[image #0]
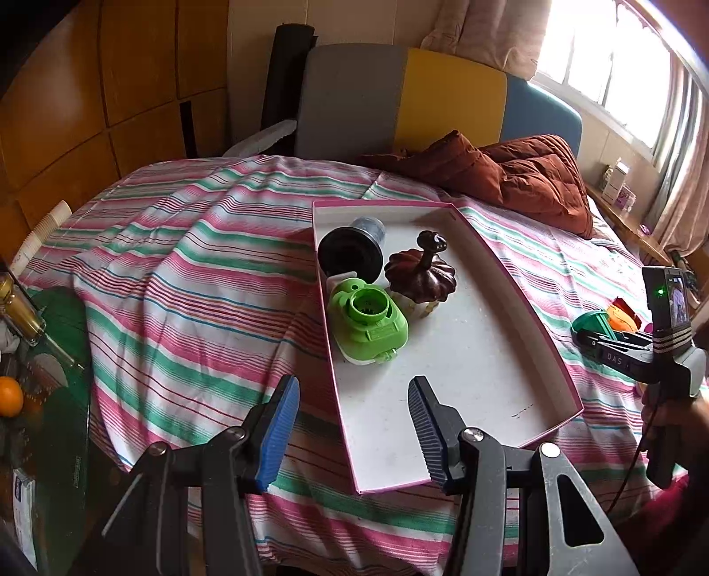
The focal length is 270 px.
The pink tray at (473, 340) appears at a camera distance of 9 inches.
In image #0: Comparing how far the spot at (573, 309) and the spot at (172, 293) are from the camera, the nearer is the spot at (172, 293).
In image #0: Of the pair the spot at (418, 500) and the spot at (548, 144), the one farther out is the spot at (548, 144).
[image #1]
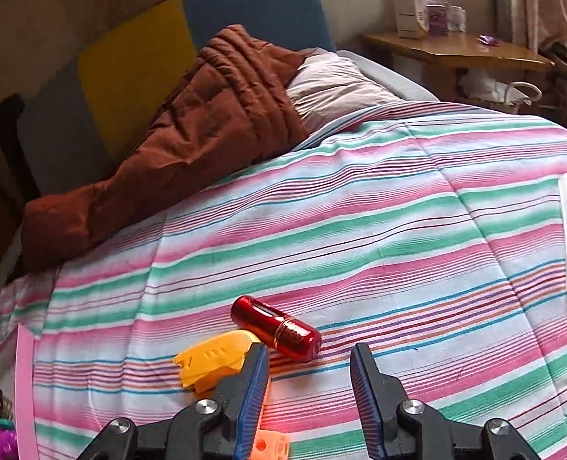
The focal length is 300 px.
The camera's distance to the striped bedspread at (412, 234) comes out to 9 inches.
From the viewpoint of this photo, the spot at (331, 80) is 19 inches away.
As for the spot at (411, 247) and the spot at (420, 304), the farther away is the spot at (411, 247).
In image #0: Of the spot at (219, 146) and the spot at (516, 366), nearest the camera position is the spot at (516, 366).
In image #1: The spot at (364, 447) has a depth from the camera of 5 inches.
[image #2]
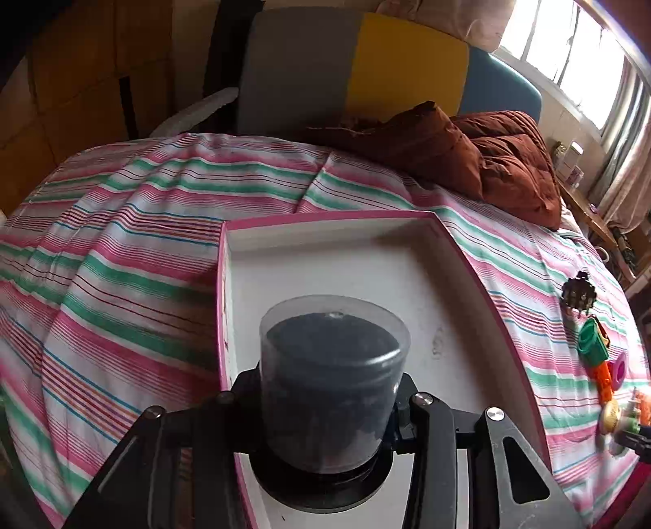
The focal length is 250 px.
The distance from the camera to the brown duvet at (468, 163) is 11 inches.
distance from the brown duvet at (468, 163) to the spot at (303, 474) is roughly 15 inches
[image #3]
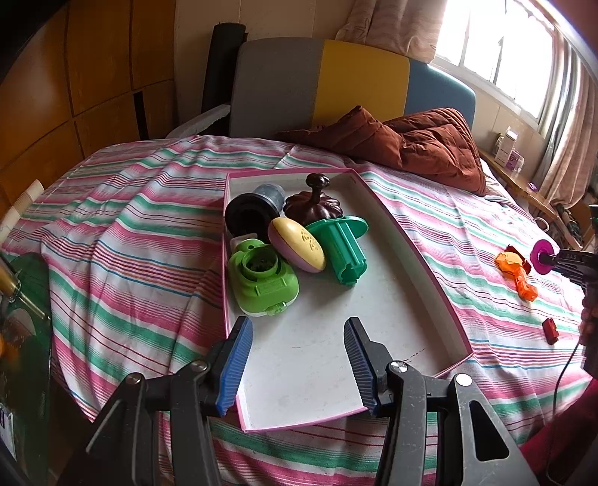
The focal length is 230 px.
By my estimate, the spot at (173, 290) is 8 inches from the camera.
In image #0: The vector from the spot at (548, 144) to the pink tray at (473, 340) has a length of 27 inches.
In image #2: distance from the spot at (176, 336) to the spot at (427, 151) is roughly 13 inches
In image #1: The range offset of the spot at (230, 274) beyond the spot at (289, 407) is 4 inches.
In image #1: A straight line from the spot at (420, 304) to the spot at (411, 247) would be 2 inches long.
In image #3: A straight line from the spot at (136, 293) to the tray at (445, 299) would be 12 inches long.
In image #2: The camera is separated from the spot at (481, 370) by 6 inches.
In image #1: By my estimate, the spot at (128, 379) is 8 inches from the camera.
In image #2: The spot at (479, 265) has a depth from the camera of 9 inches.
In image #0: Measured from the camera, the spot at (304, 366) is 8 inches away.
